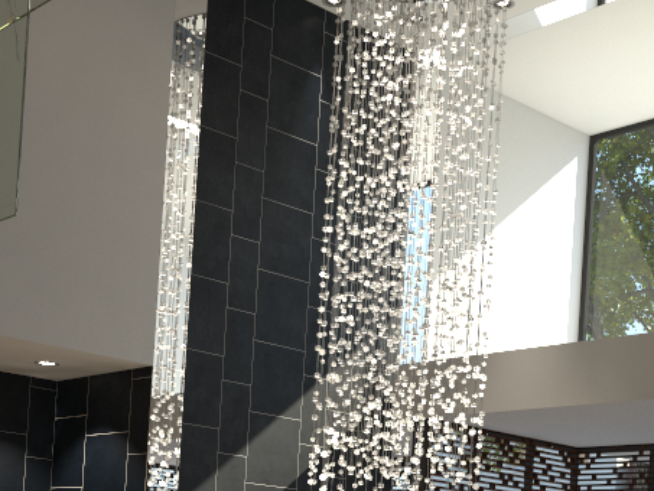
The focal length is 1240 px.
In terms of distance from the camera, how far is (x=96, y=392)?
9580 millimetres

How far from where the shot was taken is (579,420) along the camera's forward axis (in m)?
10.8

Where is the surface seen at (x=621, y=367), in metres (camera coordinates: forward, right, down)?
(9.77, 2.23, 0.94)

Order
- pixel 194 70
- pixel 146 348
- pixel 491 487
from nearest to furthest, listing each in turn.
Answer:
1. pixel 146 348
2. pixel 194 70
3. pixel 491 487

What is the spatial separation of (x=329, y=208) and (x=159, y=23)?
204cm

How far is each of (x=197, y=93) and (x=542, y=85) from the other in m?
3.82

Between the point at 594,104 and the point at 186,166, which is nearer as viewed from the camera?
the point at 186,166

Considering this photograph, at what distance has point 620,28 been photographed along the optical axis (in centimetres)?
1116

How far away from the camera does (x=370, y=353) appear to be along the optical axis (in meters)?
9.87

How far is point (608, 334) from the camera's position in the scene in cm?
1270

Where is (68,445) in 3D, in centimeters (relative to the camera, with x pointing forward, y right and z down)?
(971, -204, 153)

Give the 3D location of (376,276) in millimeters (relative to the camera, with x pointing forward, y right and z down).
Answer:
(10146, 383, 256)

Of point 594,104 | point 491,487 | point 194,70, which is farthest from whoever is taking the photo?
point 594,104

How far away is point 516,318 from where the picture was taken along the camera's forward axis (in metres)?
12.2

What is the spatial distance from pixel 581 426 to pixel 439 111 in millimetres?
3290

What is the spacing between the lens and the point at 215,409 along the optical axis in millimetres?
9464

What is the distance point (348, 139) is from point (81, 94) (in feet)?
8.69

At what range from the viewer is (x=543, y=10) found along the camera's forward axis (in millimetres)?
10901

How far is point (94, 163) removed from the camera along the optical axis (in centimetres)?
906

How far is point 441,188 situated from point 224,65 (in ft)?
8.42

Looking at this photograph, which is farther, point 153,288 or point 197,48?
point 197,48

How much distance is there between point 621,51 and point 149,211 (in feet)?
15.0
